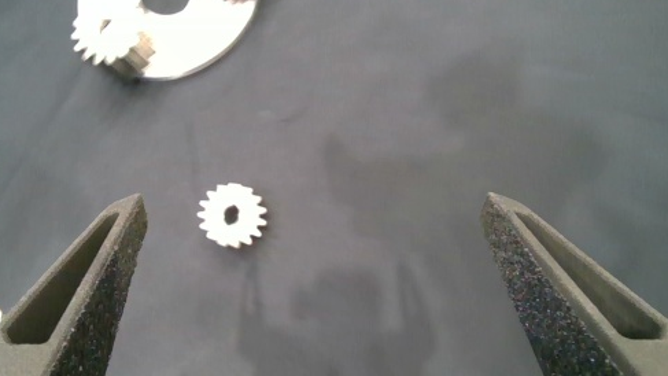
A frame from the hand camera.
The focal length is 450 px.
Input: would the gear @ (231, 214) be more than 7 cm across
Output: no
Input: Camera distance of the gear @ (231, 214)?
Output: 29.7 cm
